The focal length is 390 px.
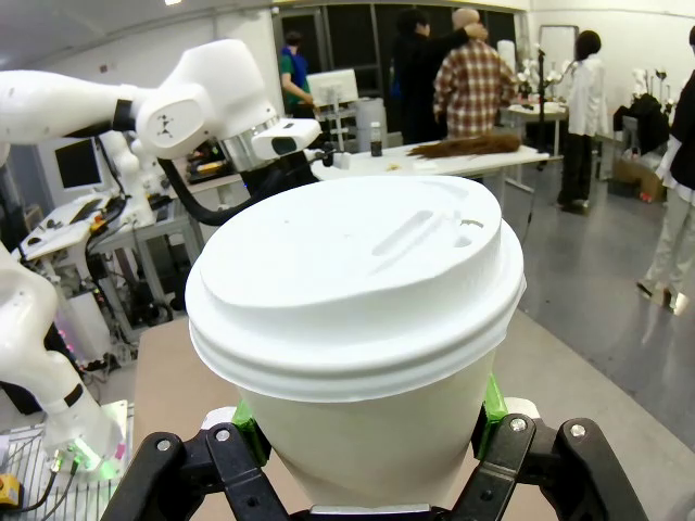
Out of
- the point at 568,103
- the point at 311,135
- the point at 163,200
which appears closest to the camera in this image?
the point at 311,135

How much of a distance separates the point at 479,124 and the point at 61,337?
2832mm

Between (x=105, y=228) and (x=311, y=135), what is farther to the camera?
(x=105, y=228)

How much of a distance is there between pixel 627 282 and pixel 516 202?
137.8 centimetres

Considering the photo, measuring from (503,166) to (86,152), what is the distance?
8.669ft

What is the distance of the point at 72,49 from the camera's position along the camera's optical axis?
3.85 m

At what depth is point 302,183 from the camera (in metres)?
0.53

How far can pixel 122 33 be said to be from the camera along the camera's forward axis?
4.03 metres

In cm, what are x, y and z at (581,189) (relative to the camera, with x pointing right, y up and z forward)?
(217.3, 74.0, 318.0)

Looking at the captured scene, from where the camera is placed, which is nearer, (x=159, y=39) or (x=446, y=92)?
(x=446, y=92)

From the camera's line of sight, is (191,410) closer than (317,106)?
Yes

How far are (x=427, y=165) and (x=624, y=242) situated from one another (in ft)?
6.96

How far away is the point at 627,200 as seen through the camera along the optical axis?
11.166 feet

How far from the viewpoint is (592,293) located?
2.18m

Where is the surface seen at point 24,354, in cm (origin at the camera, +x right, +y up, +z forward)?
(-56.7, -15.0, 51.5)

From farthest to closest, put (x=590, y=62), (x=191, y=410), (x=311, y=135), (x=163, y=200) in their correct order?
(x=590, y=62)
(x=163, y=200)
(x=191, y=410)
(x=311, y=135)

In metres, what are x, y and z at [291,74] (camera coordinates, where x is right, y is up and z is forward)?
(-0.584, 2.039, 3.777)

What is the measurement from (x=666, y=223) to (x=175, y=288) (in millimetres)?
3154

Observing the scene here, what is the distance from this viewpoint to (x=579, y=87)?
9.036 feet

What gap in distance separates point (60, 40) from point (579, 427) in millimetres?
5759

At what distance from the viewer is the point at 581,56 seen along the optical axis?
105.15 inches

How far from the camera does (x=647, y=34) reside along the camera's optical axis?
3.05 m

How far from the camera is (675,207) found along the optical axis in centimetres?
175.3
